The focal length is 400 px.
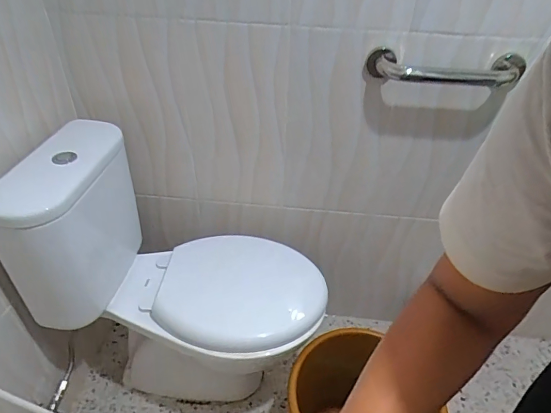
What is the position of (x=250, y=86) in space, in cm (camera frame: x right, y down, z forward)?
(-7.2, -34.7, 114.6)

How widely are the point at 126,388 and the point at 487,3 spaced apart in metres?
1.394

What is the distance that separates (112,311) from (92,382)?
43.2 centimetres

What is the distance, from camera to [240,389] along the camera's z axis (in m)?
1.228

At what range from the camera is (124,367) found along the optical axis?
132.9 cm

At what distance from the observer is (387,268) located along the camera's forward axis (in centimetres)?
136.9

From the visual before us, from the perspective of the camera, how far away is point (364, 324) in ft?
4.856

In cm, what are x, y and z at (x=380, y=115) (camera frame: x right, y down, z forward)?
(26.0, -22.4, 98.1)

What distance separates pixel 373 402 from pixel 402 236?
996 millimetres

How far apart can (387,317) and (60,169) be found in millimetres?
1175

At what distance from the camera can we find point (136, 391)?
4.039 ft

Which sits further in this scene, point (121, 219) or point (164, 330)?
point (121, 219)

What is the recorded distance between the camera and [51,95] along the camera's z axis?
1.136 metres

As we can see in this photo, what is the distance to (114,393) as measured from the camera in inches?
48.42

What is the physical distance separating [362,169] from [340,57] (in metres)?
0.314

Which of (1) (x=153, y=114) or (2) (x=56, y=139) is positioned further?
(1) (x=153, y=114)

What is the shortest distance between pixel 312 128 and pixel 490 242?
2.802 ft

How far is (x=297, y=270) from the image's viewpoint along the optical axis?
43.26 inches

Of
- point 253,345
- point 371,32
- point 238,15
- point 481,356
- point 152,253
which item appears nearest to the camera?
point 481,356

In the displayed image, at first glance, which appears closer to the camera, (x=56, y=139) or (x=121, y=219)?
(x=56, y=139)

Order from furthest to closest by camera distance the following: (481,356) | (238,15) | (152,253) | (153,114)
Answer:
(153,114) > (152,253) > (238,15) > (481,356)

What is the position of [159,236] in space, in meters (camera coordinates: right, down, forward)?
(-0.359, 0.093, 1.225)

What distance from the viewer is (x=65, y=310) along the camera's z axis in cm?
94.8
